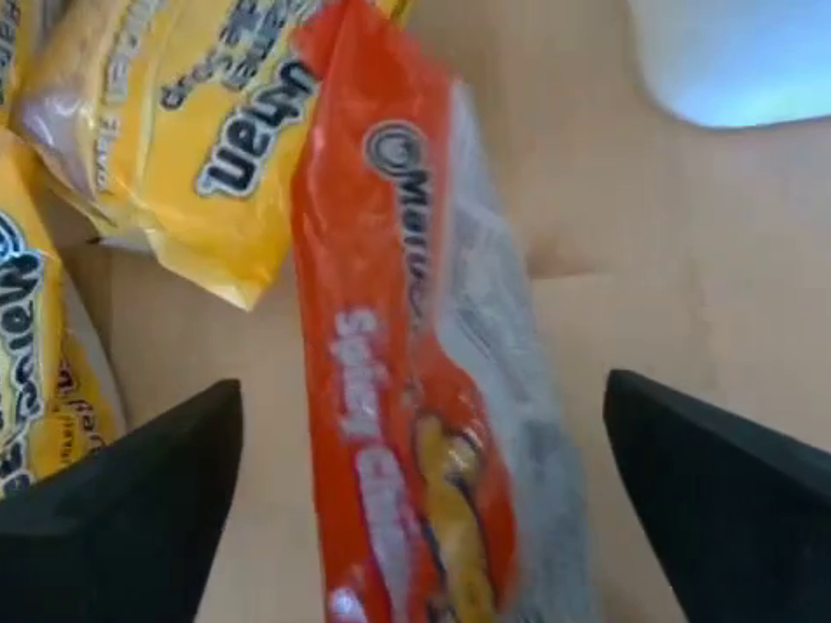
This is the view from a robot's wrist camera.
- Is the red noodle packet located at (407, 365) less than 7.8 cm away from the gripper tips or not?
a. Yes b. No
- a. Yes
